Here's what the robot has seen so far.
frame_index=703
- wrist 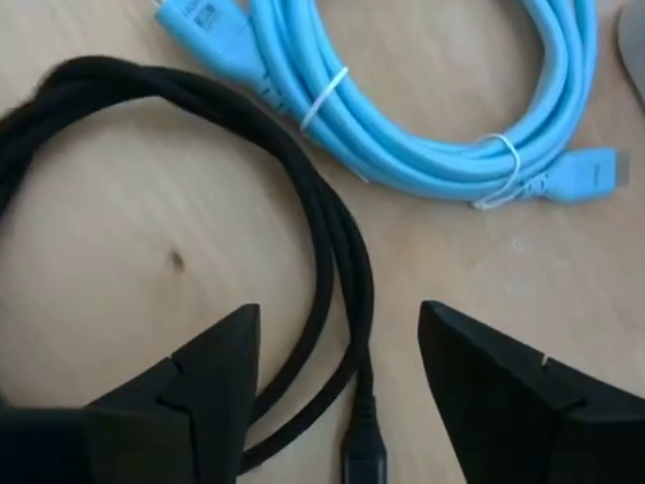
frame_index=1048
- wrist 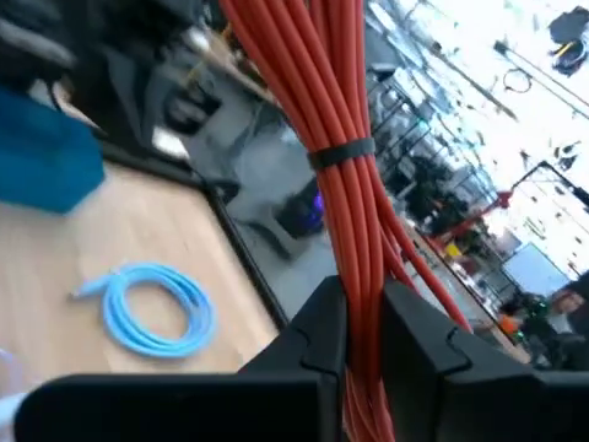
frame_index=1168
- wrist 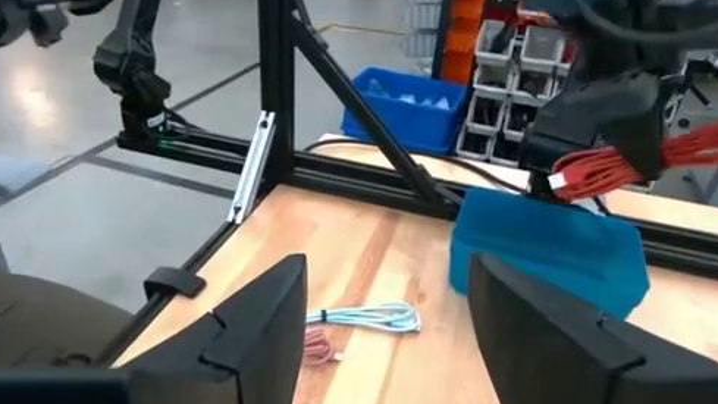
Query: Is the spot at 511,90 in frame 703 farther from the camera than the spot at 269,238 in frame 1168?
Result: No.
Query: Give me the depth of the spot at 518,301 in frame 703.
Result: 16.5 cm.
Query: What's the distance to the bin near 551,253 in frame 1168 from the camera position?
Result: 56.1 cm.
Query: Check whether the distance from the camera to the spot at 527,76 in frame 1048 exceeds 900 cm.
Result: No.
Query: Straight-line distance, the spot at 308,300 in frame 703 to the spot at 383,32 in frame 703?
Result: 9.9 cm.
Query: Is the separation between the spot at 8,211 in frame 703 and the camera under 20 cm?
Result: Yes.
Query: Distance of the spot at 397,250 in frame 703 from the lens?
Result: 14.9 cm.
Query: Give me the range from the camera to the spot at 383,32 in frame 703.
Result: 15.7 cm.
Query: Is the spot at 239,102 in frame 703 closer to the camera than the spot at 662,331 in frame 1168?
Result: Yes.
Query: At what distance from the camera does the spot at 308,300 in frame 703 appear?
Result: 13.6 cm.
